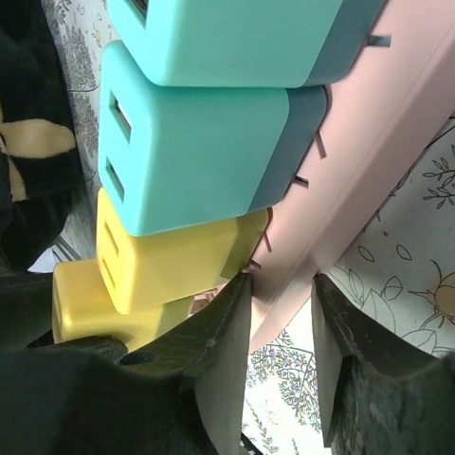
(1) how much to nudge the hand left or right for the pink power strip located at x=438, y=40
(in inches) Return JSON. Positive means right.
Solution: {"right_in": 1.2}
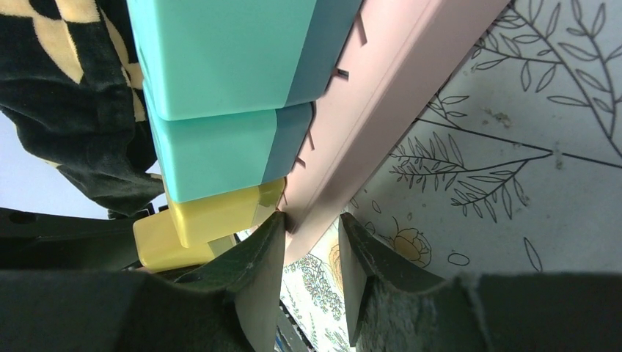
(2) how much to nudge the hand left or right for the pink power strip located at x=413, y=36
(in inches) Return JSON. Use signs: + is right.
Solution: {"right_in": 0.8}
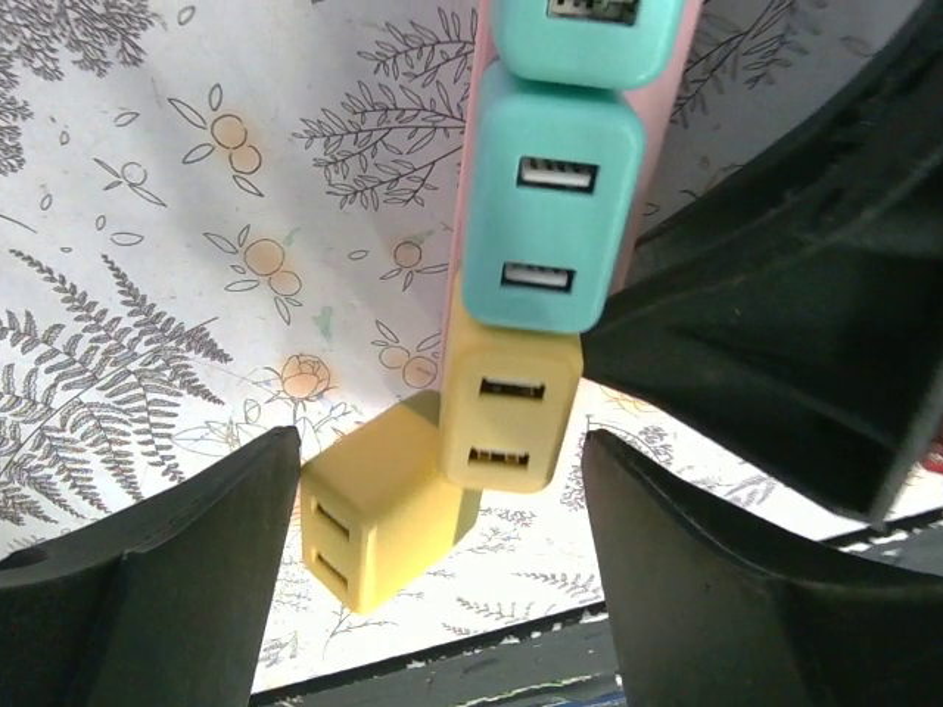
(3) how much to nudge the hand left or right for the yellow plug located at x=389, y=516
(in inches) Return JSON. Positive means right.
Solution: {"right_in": -0.4}
